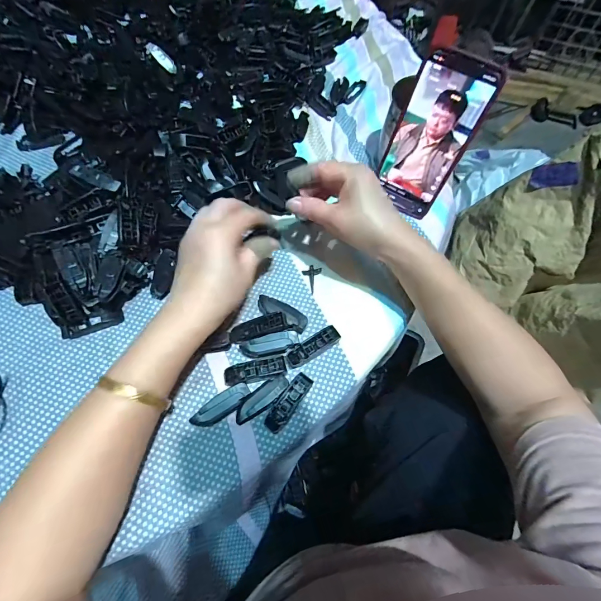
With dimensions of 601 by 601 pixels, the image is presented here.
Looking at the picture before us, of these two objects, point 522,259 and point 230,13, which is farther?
point 522,259

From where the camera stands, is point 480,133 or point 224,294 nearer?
point 224,294

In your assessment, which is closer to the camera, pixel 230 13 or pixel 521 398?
pixel 521 398

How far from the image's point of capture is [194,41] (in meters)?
0.501

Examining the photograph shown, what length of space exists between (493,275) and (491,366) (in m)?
0.774

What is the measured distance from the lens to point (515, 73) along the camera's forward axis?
2022 mm

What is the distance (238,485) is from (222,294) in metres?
0.162

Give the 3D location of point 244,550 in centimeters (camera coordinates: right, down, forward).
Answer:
(-7.7, 34.6, 45.8)

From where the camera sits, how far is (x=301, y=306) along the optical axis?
0.349m

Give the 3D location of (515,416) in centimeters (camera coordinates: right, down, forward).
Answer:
(19.5, 10.5, 29.9)

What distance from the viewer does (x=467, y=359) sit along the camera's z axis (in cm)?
31.0

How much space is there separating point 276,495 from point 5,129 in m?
0.642

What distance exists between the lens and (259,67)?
0.505 m

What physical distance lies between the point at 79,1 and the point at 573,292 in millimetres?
1227

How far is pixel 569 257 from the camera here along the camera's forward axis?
2.781 feet

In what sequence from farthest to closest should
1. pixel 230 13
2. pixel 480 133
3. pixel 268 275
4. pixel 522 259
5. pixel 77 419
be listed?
pixel 480 133
pixel 522 259
pixel 230 13
pixel 268 275
pixel 77 419

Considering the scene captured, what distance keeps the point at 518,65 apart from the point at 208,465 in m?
2.724

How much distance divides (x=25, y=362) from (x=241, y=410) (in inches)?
9.38

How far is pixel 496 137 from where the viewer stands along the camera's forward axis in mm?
1819

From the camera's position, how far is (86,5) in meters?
0.557

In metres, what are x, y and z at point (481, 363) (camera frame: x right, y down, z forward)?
(0.166, 0.058, 0.304)

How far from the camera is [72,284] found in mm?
281

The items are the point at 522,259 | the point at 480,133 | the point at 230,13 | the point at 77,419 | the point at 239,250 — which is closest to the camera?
the point at 77,419
